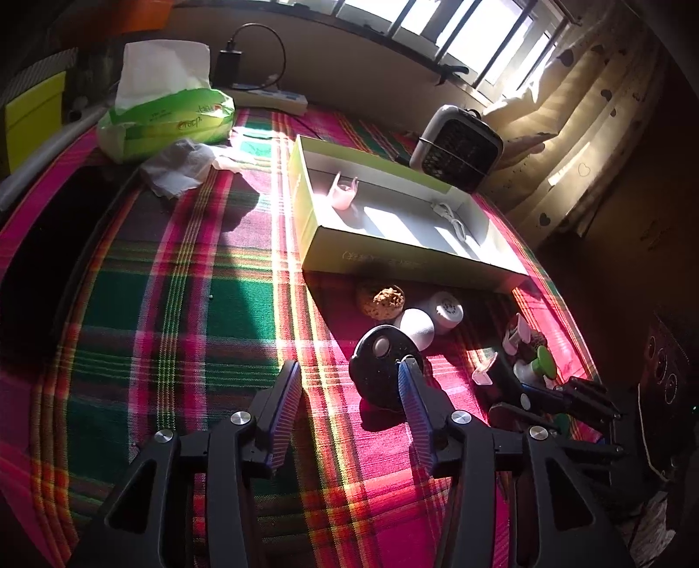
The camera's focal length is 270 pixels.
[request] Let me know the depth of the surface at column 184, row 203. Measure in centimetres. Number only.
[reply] 16.3
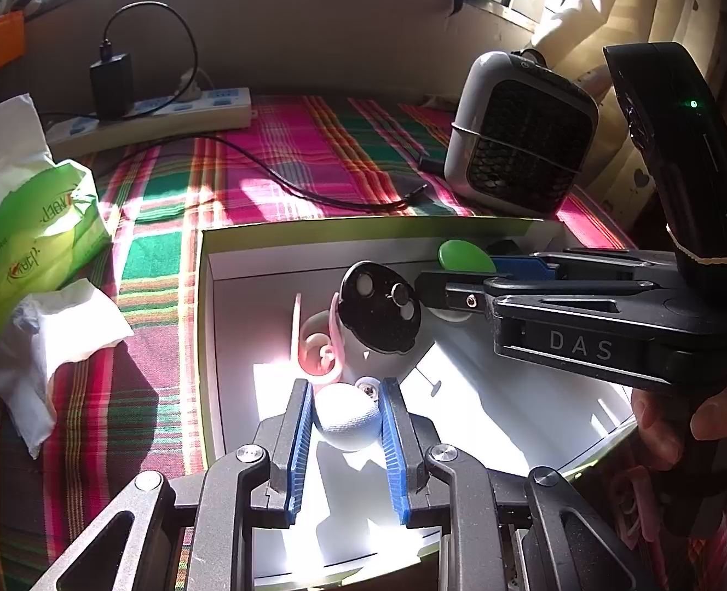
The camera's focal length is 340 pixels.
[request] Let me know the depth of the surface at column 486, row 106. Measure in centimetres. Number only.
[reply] 20.8
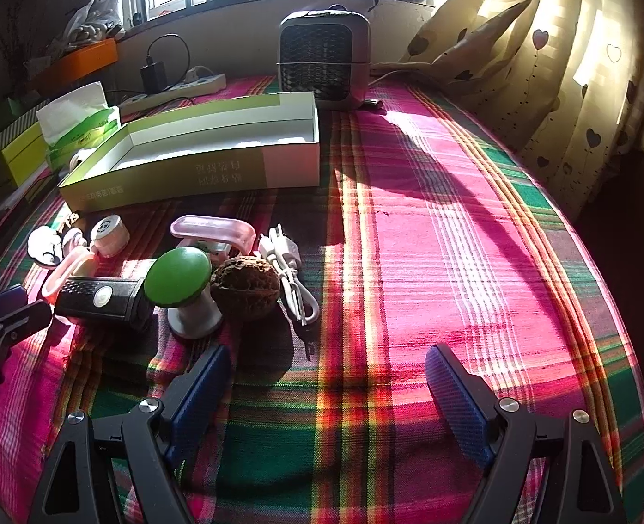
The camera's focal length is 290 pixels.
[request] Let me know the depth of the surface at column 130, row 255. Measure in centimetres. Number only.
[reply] 16.3
